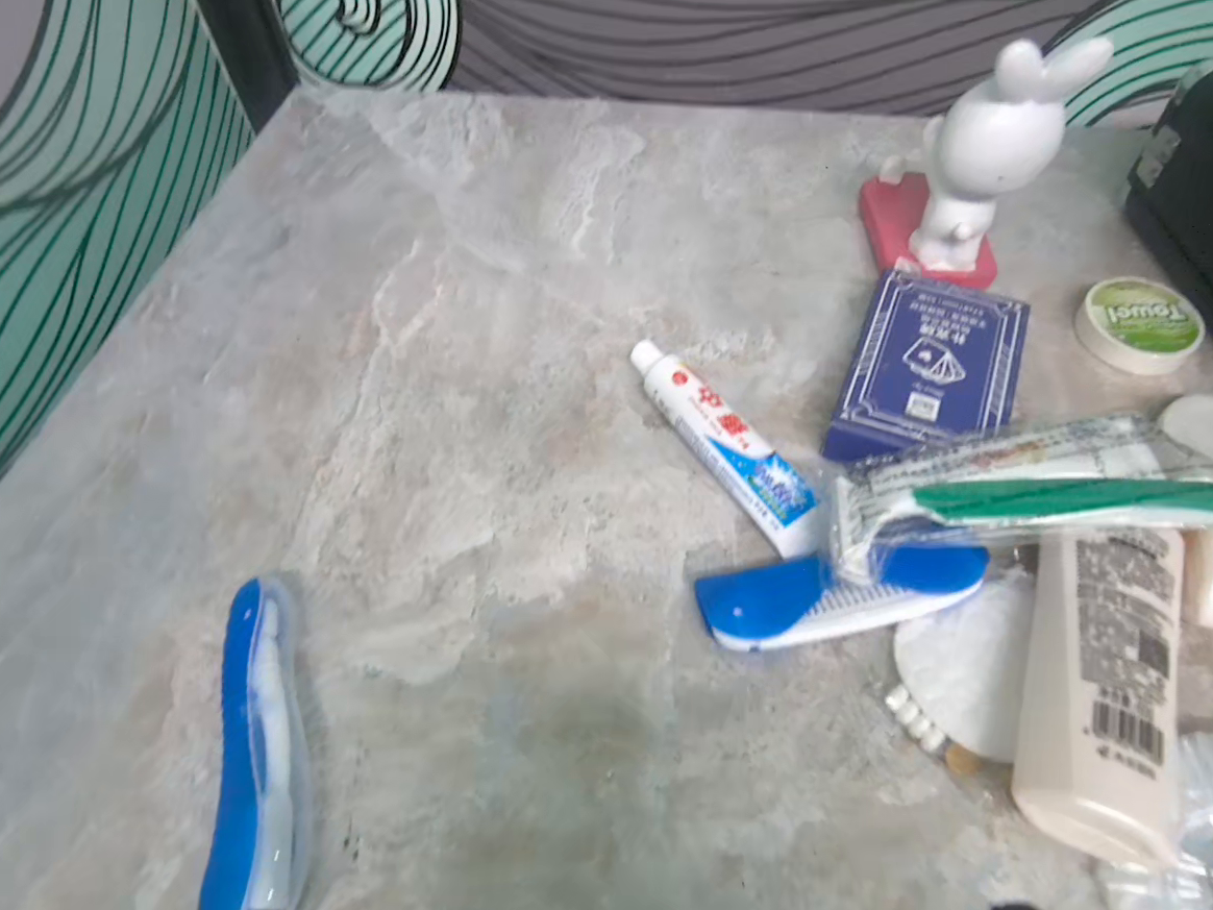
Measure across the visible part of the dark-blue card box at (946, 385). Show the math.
Real size ~ 5.9 cm
Opposite edges: (851, 362), (1013, 402)
Size in the image = sqrt((1013 - 851)**2 + (402 - 362)**2) = 167 px
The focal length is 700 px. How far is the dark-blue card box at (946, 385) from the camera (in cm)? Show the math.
Depth = focal length * real size / size in the image = 700 * 5.9 / 167 = 24.7 cm
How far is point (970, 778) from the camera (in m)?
0.204
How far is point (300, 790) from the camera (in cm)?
20.6
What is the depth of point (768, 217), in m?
0.355
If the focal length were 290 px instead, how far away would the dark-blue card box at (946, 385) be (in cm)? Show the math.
Depth = focal length * real size / size in the image = 290 * 5.9 / 167 = 10.2 cm
